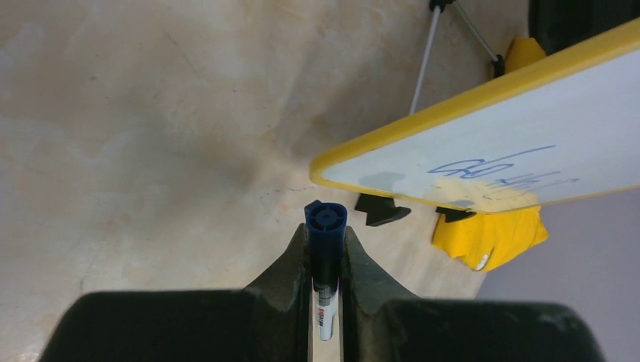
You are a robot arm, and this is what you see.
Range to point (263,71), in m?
0.147m.
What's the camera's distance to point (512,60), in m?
0.338m.
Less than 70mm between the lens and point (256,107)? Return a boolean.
False
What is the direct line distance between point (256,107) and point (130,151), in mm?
56mm.
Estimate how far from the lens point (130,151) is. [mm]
119mm.
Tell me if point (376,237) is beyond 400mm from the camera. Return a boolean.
False
